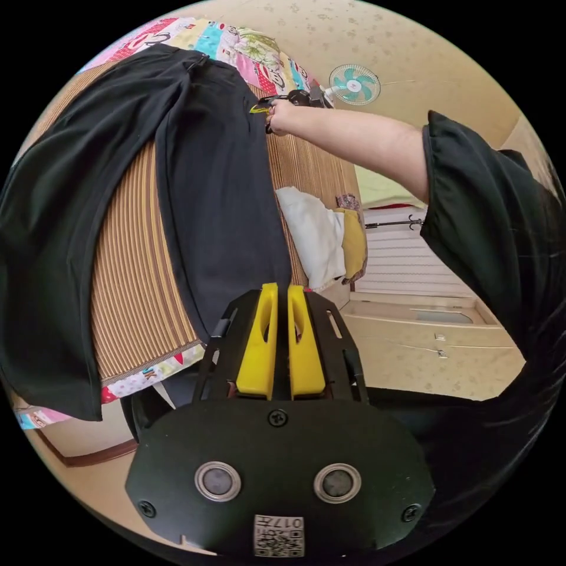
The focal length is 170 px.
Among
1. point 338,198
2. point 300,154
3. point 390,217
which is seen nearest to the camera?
point 300,154

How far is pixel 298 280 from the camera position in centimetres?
49.8

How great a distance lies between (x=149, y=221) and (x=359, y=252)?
0.746 m

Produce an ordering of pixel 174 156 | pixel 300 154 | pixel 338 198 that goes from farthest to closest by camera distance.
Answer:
pixel 338 198
pixel 300 154
pixel 174 156

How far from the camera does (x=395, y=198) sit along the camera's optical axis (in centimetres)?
153.8

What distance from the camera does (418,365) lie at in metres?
0.970

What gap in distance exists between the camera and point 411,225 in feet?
5.519

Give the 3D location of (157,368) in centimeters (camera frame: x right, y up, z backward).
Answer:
(-25.3, -15.7, -24.8)

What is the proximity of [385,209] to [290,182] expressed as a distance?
6.657 ft

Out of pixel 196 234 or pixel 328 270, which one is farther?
pixel 328 270

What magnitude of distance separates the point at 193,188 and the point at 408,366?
158.0 centimetres

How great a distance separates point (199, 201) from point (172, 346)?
27.2cm

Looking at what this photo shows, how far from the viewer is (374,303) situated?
2.430 m

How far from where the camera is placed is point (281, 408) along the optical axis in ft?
0.162

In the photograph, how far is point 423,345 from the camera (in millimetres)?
1125

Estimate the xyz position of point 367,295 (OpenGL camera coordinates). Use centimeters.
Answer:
(137.7, -10.9, -259.4)

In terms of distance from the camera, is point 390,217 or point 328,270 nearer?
point 328,270

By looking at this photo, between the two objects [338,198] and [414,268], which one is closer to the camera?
[338,198]

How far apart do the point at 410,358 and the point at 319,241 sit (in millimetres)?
1315

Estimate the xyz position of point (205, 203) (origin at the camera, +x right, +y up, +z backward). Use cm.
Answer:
(-14.3, 15.2, -25.4)

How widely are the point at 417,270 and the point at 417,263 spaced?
0.106 m

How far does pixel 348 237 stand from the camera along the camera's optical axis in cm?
62.0

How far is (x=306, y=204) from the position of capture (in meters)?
0.448
